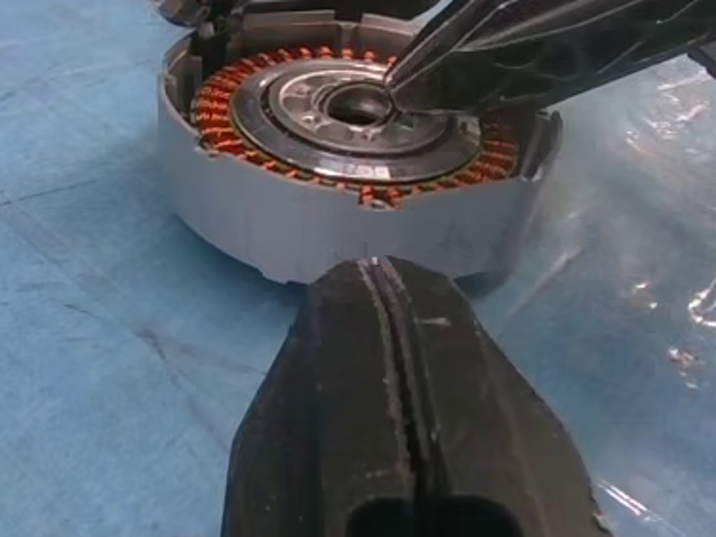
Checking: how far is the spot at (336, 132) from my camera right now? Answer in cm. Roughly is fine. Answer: Roughly 17cm.
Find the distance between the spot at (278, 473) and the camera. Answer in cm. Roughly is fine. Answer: Roughly 7cm.
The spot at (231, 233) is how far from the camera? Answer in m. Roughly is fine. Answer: Roughly 0.15m.
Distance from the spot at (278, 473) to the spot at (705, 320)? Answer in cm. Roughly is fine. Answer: Roughly 14cm.
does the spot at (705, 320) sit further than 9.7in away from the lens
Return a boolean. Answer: False
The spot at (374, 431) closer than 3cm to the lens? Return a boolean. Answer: False
